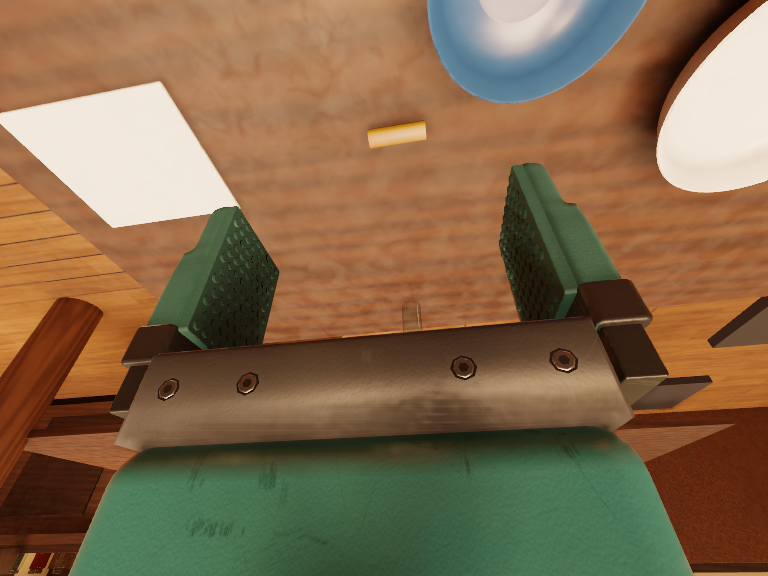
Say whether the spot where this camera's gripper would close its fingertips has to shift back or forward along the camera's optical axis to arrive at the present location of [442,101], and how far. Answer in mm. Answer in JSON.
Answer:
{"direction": "forward", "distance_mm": 263}

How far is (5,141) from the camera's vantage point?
1.390ft

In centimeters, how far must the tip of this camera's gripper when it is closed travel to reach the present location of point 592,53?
32.6

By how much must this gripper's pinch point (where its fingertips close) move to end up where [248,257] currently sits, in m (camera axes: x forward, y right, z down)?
(-0.005, -0.048, 0.012)

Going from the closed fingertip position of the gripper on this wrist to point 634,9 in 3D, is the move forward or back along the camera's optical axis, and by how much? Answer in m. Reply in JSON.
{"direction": "forward", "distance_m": 0.148}

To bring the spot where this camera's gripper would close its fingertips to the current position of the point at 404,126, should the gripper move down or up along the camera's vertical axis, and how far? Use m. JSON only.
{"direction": "up", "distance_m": 0.170}

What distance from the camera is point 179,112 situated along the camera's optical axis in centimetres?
39.4

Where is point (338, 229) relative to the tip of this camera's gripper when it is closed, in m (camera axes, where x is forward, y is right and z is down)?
(0.420, -0.072, -0.073)

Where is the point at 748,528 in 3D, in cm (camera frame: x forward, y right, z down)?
(318.2, 348.2, 229.8)

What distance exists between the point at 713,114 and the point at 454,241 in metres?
0.350

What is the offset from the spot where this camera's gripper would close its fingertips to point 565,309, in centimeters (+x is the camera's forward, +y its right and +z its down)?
(-4.7, 4.7, 2.9)

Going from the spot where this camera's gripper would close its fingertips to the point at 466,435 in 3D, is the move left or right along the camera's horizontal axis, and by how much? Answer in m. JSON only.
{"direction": "right", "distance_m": 0.017}

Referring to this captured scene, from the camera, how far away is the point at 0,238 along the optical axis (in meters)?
1.579

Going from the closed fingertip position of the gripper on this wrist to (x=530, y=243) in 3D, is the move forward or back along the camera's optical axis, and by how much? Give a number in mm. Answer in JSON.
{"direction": "back", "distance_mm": 33}

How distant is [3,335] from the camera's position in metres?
2.291

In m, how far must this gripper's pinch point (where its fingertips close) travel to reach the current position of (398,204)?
0.396

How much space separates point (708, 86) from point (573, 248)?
486 mm

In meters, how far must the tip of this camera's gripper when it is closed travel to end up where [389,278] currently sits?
0.523

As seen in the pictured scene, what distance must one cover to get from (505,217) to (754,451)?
5.451 m

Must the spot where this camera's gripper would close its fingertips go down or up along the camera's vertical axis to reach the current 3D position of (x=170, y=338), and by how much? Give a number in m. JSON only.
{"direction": "down", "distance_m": 0.037}
